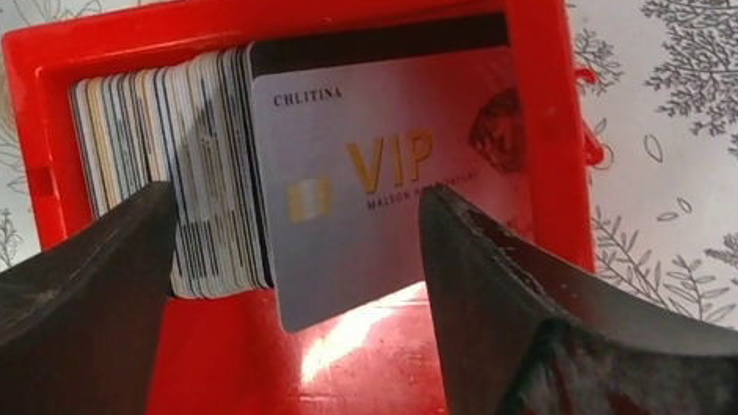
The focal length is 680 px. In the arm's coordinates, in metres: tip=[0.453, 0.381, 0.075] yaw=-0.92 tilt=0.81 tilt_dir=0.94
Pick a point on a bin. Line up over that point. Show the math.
Bin: pixel (288, 16)
Spot straight below the gripper: (296, 195)
Offset right in the picture ≈ 0.001 m
Offset up in the picture ≈ 0.039 m
Picture right, in the arm's axes = (cos(yaw), sin(yaw)) = (cos(-0.92), sin(-0.92)) = (0.606, -0.796)
Picture up, in the arm's axes = (-sin(yaw), cos(yaw)) = (0.796, 0.606)
Move = offset right × picture right + offset up × picture up = 0.001 × (0.606, -0.796) + 0.039 × (0.796, 0.606) = (0.032, 0.023) m
New position = tip + move = (0.453, 0.381) + (0.032, 0.023) = (0.485, 0.404) m
Length of the move = √(0.032² + 0.023²) = 0.039 m
Lined up to begin with (within 0.02 m)? 0.039 ≥ 0.02, so no
